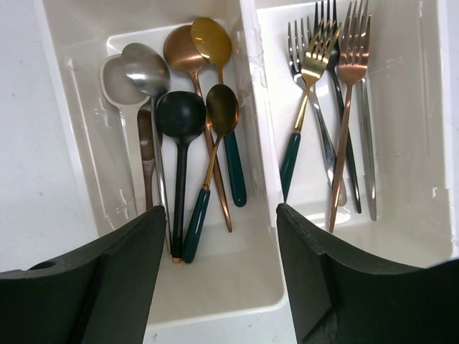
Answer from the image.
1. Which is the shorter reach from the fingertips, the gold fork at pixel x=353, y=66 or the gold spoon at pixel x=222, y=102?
gold spoon
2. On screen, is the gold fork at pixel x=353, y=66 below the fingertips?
no
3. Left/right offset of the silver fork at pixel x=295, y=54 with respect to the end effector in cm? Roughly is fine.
right by 7
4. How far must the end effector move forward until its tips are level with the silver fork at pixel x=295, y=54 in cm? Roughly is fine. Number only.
19
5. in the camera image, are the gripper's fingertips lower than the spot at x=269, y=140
yes
